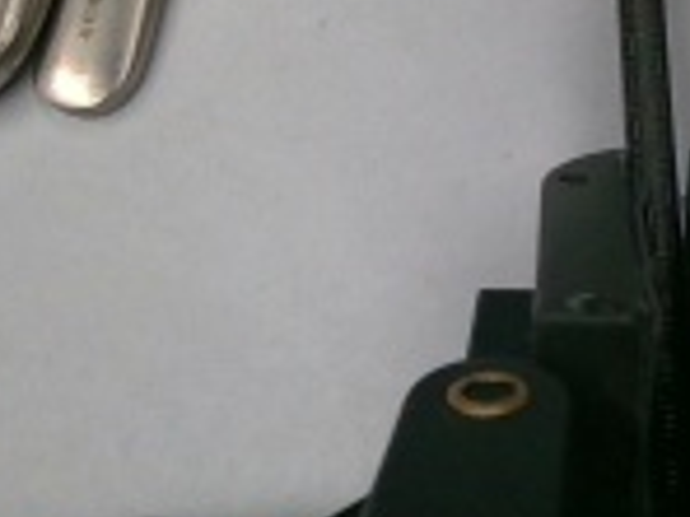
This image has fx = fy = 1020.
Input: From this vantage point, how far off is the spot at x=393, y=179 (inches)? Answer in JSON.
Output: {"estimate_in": 4.6}
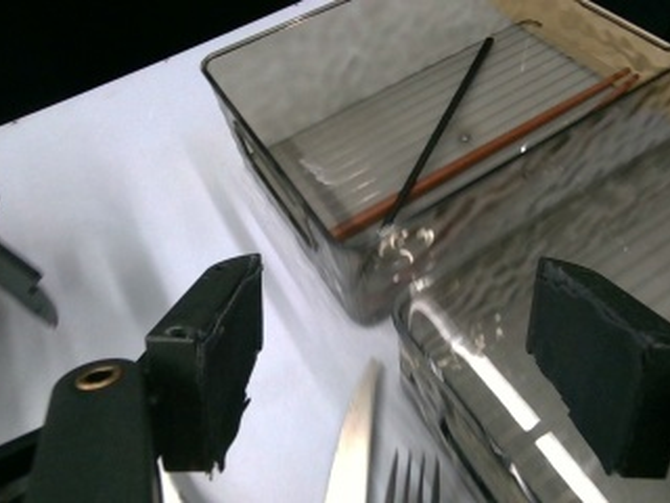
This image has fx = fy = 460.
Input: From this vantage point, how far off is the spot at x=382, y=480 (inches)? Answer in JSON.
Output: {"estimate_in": 7.6}
